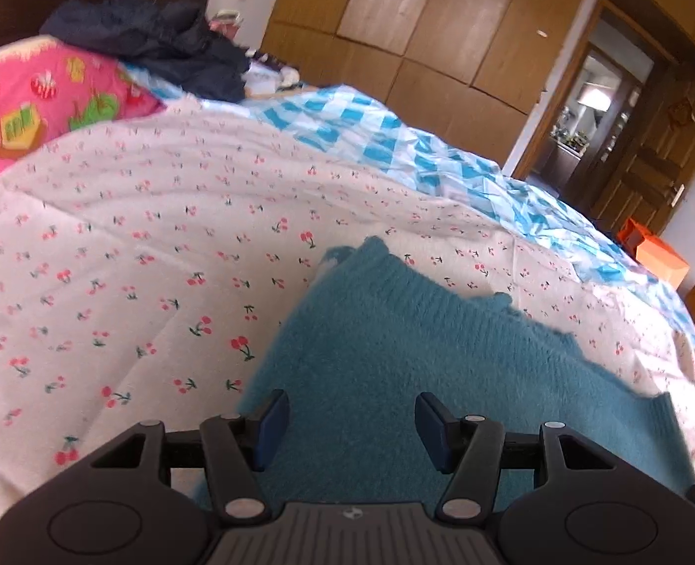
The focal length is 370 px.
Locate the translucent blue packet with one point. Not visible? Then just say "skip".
skip
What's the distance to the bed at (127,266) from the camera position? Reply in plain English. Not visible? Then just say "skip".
The z-distance from the camera to the bed at (127,266) is 23cm.
